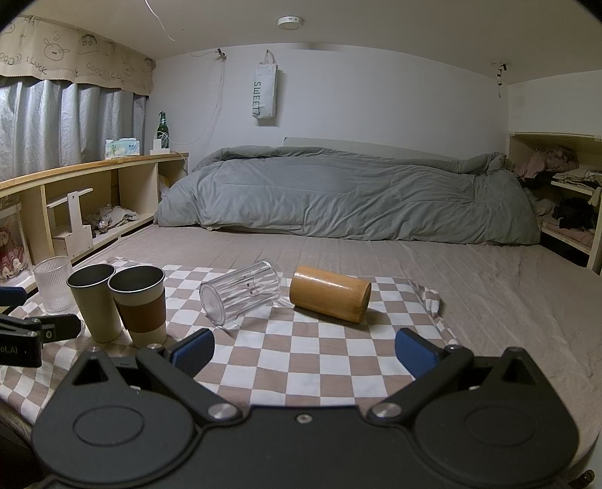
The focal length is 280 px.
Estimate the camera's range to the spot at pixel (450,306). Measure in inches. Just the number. 25.1
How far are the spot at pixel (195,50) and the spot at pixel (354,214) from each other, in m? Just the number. 1.331
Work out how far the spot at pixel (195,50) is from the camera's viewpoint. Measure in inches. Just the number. 46.7
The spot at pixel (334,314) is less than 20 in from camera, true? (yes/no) yes
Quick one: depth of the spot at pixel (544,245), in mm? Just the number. 1087
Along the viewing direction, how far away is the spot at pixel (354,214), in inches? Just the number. 44.6
